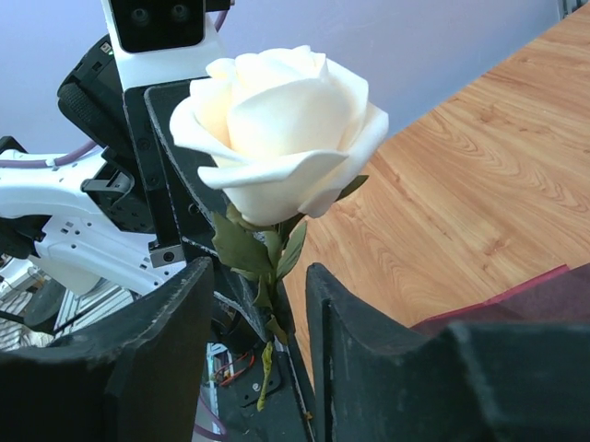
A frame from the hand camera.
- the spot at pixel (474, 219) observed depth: 535 millimetres
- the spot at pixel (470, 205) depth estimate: 554 millimetres
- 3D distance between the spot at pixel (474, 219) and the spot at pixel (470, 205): 27 millimetres
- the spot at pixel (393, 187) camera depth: 658 millimetres
